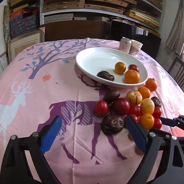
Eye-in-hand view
Q: Give the depth of point column 111, row 138 relative to the camera. I need it in inches. Number only.
A: 5.7
Q: Need the closer of the drink can located at column 125, row 45 and the dark chestnut located at column 112, row 124 to the camera.
A: dark chestnut
Q: How far is point column 149, row 62 from me, looking through this camera, in inches? Number only.
A: 15.7
Q: Say the depth of the white oval plate located at column 95, row 59. I need it in inches. Number only.
A: 12.8
Q: Which one's nearer, the paper cup located at column 136, row 47 or point column 123, row 72?
A: point column 123, row 72
